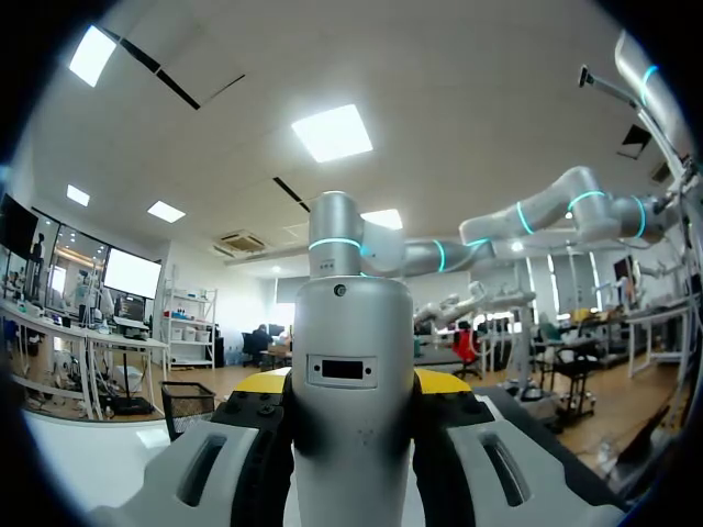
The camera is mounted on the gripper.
Operator: How far away from the viewer does the spot at (183, 215) sit? Use feet. Return JSON.
Robot: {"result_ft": 9.7}
Operator: What's the camera's distance to the spot at (521, 357)? Use feet. Return JSON.
Robot: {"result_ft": 5.4}
Operator: Give the depth of the spot at (438, 82) relative to the camera. Use feet. Return JSON.
Robot: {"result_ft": 4.1}
Operator: Which sits in front relative to the camera, the spot at (332, 250) or the spot at (229, 327)? Return JSON.
Robot: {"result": "spot at (332, 250)"}
Operator: More than 2.9 ft between the camera and the spot at (539, 180)? Return JSON.
Robot: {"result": true}
Operator: How far into the scene is the spot at (187, 116), counting from the camera? Use feet. Return JSON.
Robot: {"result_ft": 4.3}
Operator: What is the direct line distance between the spot at (521, 357) and the spot at (332, 250)? Use feet. Return JSON.
Robot: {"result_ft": 7.1}
